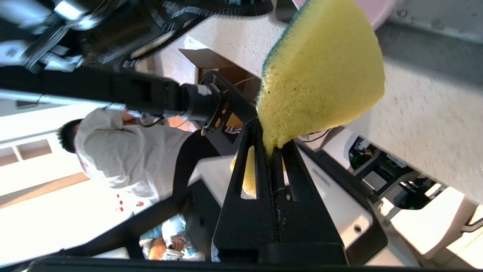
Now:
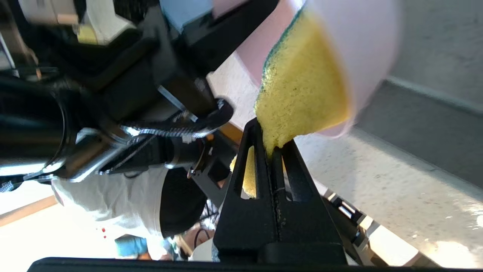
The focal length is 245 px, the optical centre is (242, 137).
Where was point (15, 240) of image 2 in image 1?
[43, 211]
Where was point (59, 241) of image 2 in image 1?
[81, 217]
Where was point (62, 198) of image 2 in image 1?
[85, 163]
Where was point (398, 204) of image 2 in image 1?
[415, 128]
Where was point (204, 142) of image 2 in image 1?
[220, 97]
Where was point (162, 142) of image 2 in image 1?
[178, 89]
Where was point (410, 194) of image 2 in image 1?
[429, 113]
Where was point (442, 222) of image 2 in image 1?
[463, 139]
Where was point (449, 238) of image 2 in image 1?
[470, 156]
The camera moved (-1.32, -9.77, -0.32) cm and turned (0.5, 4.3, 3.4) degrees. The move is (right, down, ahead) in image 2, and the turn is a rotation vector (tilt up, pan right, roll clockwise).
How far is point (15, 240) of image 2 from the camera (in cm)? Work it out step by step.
Same point in image 1: (43, 211)
Lens distortion: small
Without the rotation = (43, 211) rotated by (-0.5, -4.3, -3.4) degrees = (15, 231)
Shift in y = 231 - 240 = -9 px, too small to triangulate
Depth by eye: about 277.0 cm
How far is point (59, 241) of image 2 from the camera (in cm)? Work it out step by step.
Same point in image 1: (81, 217)
Lens distortion: small
Without the rotation = (81, 217) rotated by (-0.5, -4.3, -3.4) degrees = (58, 234)
Shift in y = 234 - 241 = -7 px, too small to triangulate
Depth by eye: about 300.1 cm
